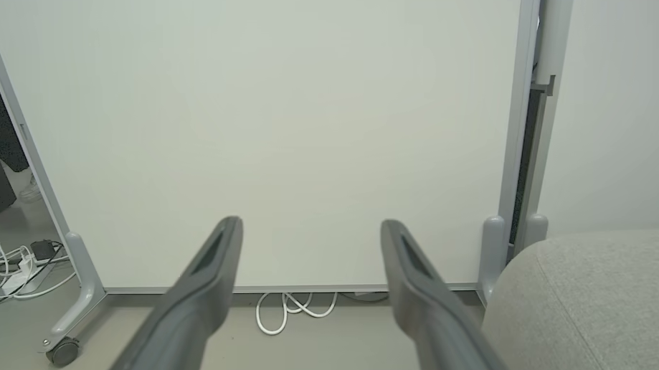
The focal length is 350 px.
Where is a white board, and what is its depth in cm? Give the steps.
Position in the image: (271, 89)
Opposite edges: (24, 122), (507, 122)
Apparent size = 507 - 24 = 483 px
Physical size ~ 97.2 cm
Distance from the camera = focal length * physical size / apparent size = 350 * 97.2 / 483 = 70.4 cm
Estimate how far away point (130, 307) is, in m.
0.95
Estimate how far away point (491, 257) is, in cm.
74.2
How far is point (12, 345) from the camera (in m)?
0.86
